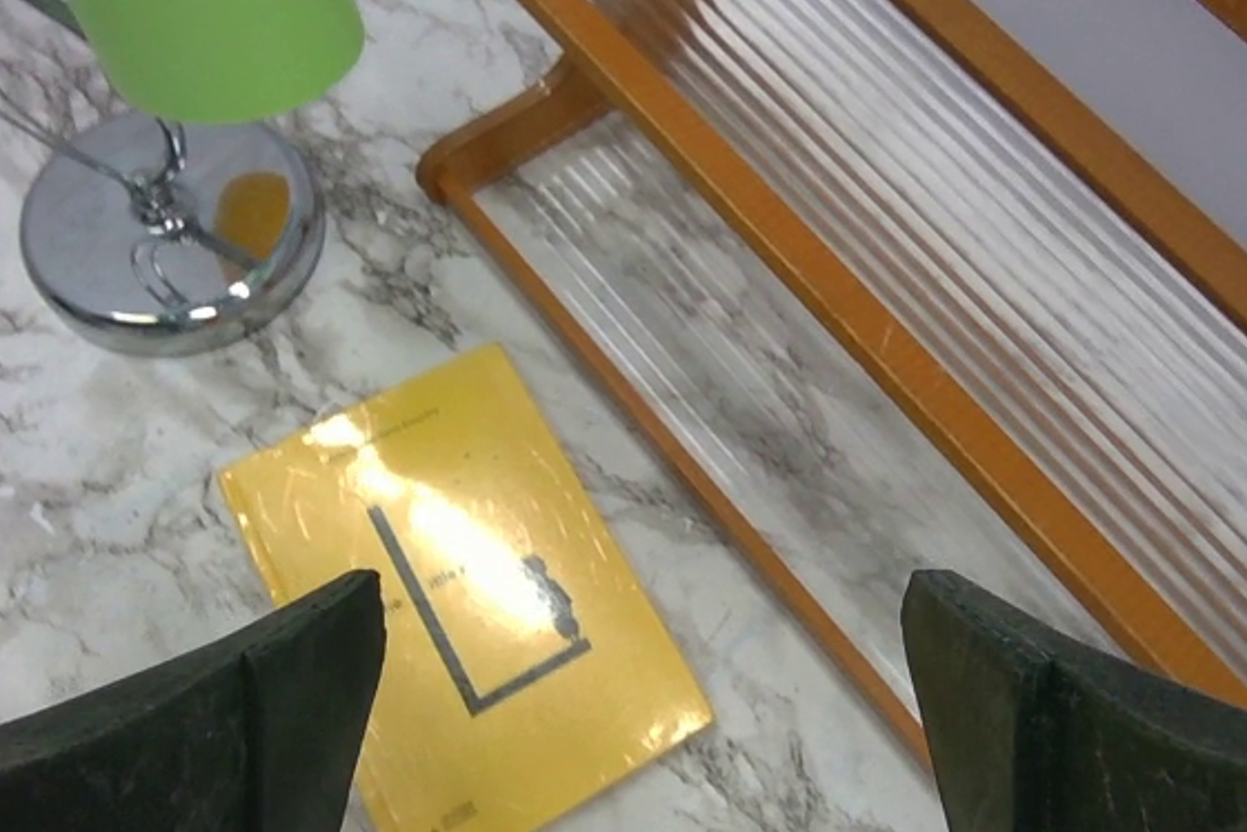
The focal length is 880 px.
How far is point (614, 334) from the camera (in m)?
0.465
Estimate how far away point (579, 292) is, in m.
0.471
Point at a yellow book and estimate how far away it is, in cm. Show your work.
Position in the image: (539, 679)
Opposite edges: (360, 406), (562, 810)
Size in pixels = sqrt((562 - 360)**2 + (810 - 406)**2) = 452 px
True size ~ 21.1 cm
Depth = focal length * true size / size in pixels = 880 * 21.1 / 452 = 41.1 cm
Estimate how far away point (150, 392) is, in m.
0.433
